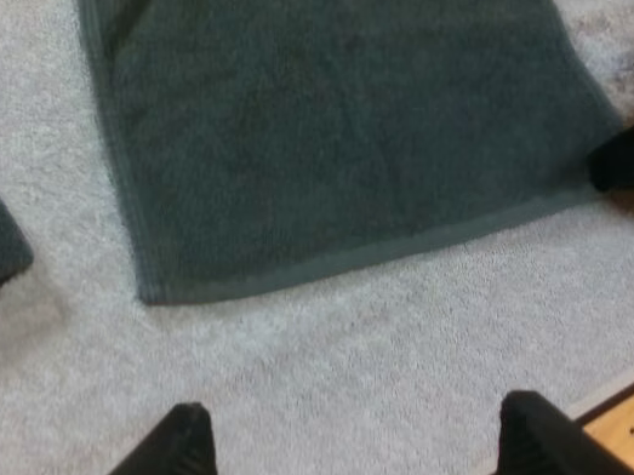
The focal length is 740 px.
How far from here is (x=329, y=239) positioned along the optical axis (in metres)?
0.401

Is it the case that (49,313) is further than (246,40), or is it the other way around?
(246,40)

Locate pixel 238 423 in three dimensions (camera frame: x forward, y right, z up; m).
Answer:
(0.360, -0.038, -0.091)

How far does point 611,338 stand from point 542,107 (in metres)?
0.145

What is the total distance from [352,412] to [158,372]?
0.098m

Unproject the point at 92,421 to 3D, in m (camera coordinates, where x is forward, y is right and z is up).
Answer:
(0.350, -0.106, -0.087)

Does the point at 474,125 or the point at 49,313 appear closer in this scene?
the point at 49,313

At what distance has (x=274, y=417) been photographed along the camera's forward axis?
364 mm

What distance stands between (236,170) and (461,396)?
0.559 ft

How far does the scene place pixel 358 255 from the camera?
401 mm

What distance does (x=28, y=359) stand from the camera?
355 mm

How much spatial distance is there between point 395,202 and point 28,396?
0.699ft

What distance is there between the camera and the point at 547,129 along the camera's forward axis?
448 mm

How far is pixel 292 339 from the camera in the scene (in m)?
0.378

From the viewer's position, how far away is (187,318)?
1.230 ft

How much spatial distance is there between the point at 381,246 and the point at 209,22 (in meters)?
0.165

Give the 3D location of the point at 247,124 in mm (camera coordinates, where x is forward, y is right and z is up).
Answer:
(415, -39, 63)

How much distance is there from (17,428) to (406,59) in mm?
293

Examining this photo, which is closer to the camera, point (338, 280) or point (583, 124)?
point (338, 280)

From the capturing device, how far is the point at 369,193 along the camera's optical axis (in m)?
0.414

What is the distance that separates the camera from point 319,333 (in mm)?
382
